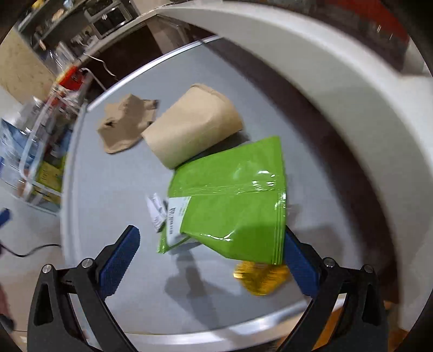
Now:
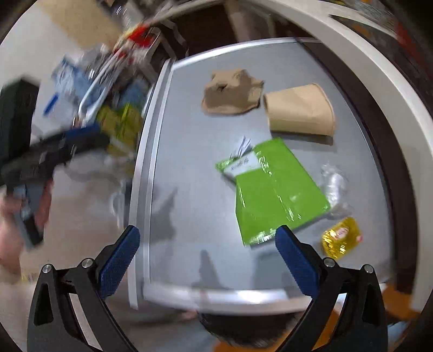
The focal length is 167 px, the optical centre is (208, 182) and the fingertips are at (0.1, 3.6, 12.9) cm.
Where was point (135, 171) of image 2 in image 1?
[64, 237]
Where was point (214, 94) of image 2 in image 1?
[107, 132]
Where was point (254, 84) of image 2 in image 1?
[146, 107]
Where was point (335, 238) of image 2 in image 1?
[250, 273]
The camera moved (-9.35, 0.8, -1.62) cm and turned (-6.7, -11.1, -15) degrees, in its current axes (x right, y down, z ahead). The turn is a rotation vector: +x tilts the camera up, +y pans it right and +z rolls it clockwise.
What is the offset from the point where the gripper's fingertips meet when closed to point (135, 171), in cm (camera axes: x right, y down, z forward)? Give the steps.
In image 1: (64, 237)
Lens distortion: too large to triangulate
Estimated depth: about 25.7 cm
Right of the camera: about -11.9 cm
Down from the camera: about -1.9 cm
Offset = (right, down, depth) - fingertips = (-11.9, -1.9, 25.7) - (0.1, 3.6, 12.9) = (-12.0, -5.5, 12.8) cm
Between the fingers? no
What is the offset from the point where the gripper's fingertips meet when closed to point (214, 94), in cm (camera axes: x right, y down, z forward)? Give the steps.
In image 1: (107, 132)
Lens distortion: too large to triangulate
Estimated depth: about 24.4 cm
Right of the camera: about 1.0 cm
Down from the camera: about -14.2 cm
Offset = (right, down, depth) - fingertips = (1.0, -14.2, 24.4) - (0.1, 3.6, 12.9) = (0.9, -17.8, 11.5) cm
Between the fingers? no
